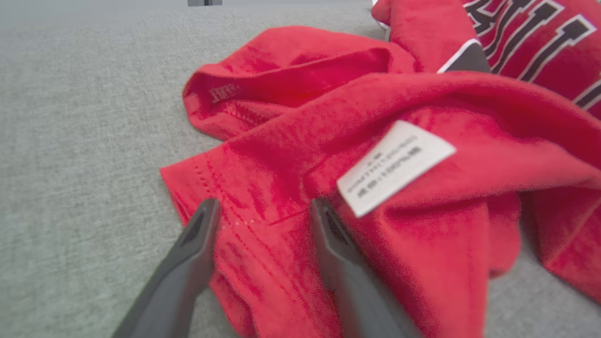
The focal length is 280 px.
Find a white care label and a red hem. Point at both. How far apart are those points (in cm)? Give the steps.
White care label: at (395, 165), depth ≈ 7.9 cm
Red hem: at (251, 242), depth ≈ 9.5 cm
Offset in the image plane ≈ 4.8 cm
Depth offset = 9.5 - 7.9 = 1.6 cm
Distance = √(offset in the image plane² + depth offset²) = √(4.8² + 1.6²) = 5.1 cm
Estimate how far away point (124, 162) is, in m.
0.109
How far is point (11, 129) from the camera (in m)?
0.113
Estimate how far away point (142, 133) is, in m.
0.120
